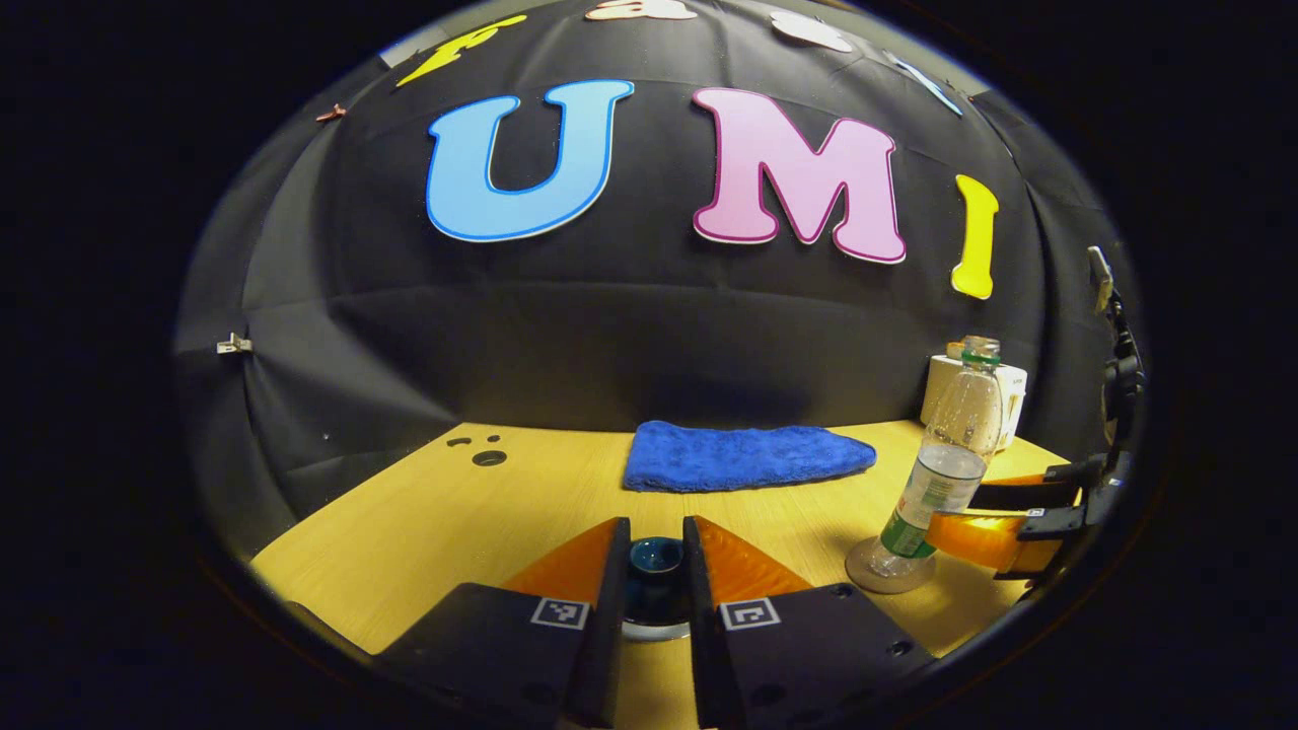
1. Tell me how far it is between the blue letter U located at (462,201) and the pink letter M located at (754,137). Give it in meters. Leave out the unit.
0.430
